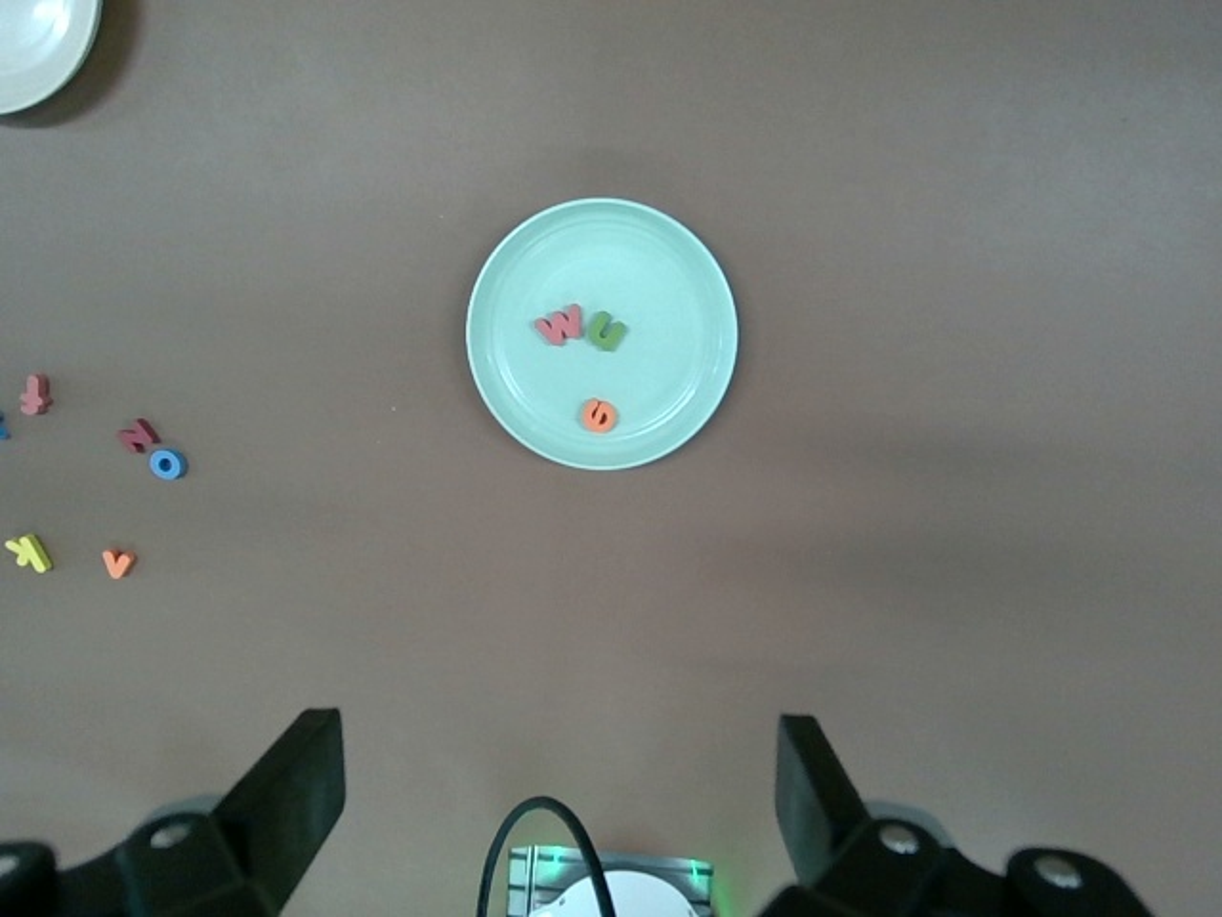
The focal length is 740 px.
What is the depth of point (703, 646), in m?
0.637
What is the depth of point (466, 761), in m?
0.679
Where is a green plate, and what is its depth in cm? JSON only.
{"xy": [659, 258], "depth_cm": 53.9}
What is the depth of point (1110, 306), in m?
0.547
